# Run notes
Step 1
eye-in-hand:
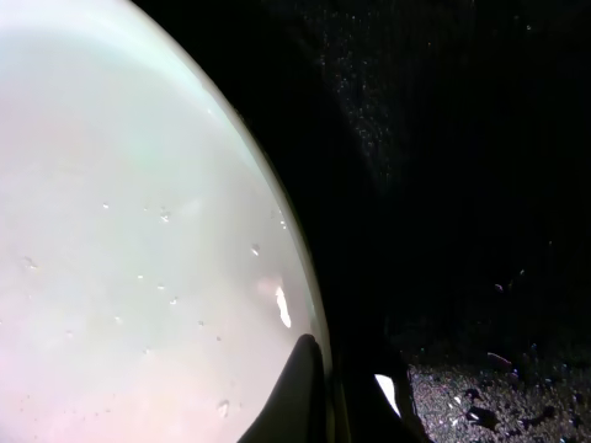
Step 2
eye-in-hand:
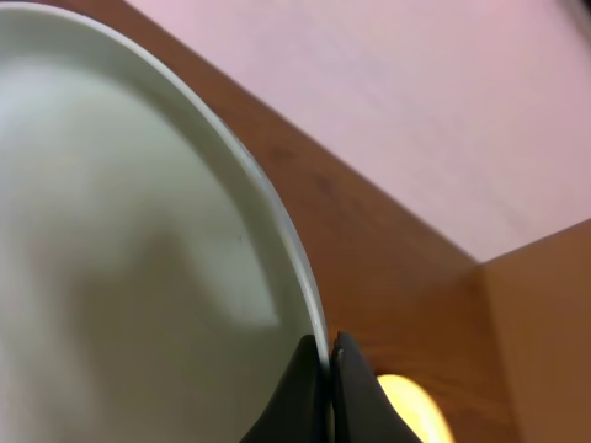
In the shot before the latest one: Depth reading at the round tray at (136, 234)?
11.2cm
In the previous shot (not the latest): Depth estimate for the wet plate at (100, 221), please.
11.5cm
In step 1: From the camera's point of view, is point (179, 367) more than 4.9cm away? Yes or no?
Yes
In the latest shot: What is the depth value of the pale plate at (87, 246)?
13.0cm
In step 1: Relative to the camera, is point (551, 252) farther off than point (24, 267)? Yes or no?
No
